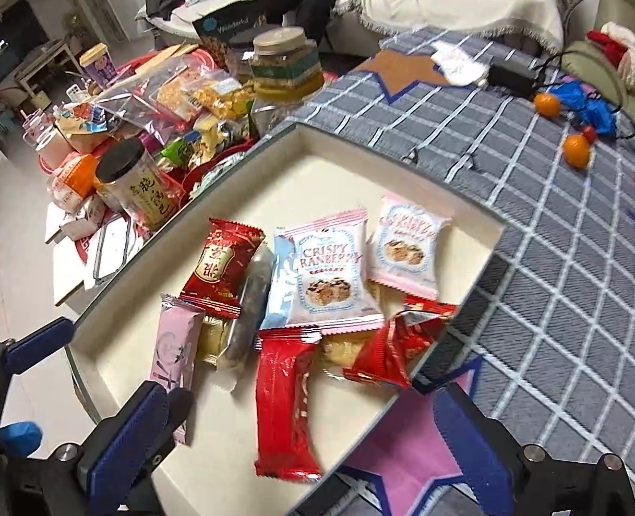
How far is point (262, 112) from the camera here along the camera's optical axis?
1.443 ft

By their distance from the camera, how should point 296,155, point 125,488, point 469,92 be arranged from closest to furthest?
point 125,488 → point 296,155 → point 469,92

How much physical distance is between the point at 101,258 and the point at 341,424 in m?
0.582

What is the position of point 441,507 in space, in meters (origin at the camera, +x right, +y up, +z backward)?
(0.074, -0.139, -0.132)

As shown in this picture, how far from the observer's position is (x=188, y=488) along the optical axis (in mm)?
154

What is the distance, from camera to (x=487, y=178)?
0.835 ft

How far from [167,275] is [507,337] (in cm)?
25.8

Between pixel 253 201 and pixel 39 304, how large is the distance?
4.826ft

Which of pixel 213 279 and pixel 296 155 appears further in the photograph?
pixel 296 155

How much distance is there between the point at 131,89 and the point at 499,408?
76.2 centimetres

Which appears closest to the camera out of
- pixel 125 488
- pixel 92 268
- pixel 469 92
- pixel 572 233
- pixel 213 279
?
pixel 125 488

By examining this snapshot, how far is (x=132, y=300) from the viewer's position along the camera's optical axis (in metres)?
0.228

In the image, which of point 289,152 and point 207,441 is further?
point 289,152

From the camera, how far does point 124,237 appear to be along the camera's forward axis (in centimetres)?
54.7

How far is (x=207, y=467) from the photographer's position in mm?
160

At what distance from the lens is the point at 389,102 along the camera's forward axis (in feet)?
1.091

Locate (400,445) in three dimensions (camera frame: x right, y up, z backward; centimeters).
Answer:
(5.0, -10.6, -15.8)

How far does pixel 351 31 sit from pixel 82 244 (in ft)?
4.153

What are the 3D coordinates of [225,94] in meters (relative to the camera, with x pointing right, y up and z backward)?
(-0.169, 0.318, -0.544)

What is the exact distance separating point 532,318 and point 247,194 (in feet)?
0.808

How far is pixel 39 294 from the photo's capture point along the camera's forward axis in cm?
109.2

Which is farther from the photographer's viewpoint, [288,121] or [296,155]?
[288,121]

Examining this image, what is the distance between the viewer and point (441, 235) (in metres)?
0.227
